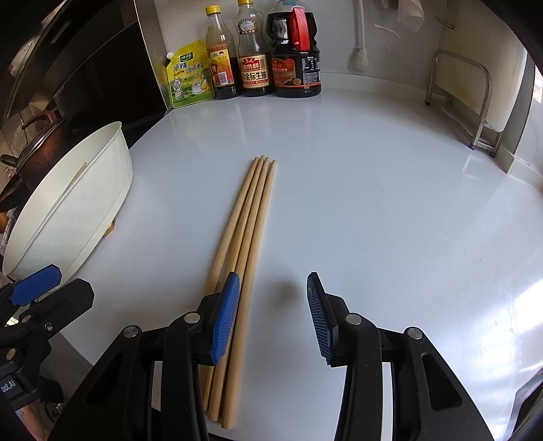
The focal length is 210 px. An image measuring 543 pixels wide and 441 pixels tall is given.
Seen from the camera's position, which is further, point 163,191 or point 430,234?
point 163,191

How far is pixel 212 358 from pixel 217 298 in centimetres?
3.5

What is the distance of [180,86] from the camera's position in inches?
15.63

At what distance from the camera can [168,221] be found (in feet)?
0.61

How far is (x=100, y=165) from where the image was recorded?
149mm

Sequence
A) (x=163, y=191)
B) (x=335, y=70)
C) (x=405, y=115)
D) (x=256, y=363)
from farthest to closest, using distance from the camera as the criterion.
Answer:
1. (x=335, y=70)
2. (x=405, y=115)
3. (x=163, y=191)
4. (x=256, y=363)

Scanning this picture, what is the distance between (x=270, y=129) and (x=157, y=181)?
0.17 m

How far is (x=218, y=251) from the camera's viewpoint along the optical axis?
15.4 centimetres

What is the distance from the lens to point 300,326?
0.12 m

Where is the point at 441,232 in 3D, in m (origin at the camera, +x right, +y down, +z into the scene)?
(0.151, 0.001, 0.142)

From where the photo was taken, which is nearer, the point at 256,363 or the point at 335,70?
the point at 256,363

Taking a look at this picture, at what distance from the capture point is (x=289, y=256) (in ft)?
0.49

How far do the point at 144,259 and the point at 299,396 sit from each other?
165 mm

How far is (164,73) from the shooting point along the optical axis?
365 millimetres

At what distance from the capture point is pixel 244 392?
3.77 inches

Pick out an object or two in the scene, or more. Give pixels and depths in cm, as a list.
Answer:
- white bench (373, 203): 17.0 cm

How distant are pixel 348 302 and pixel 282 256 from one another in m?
0.06

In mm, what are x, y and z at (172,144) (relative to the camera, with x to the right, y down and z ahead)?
(-163, -142, 292)
